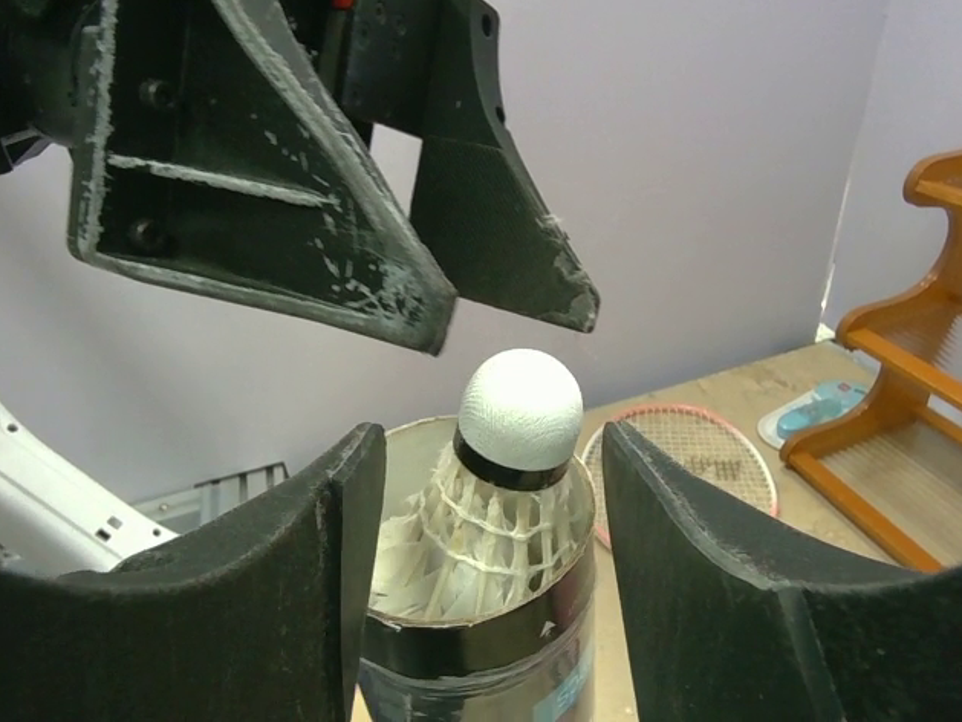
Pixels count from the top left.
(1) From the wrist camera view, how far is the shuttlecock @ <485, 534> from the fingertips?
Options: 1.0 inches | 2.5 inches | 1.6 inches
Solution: 1.0 inches
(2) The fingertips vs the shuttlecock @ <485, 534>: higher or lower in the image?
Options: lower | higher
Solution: higher
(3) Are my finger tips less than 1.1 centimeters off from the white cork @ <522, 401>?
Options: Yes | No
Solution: No
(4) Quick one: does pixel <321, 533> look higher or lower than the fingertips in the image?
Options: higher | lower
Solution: lower
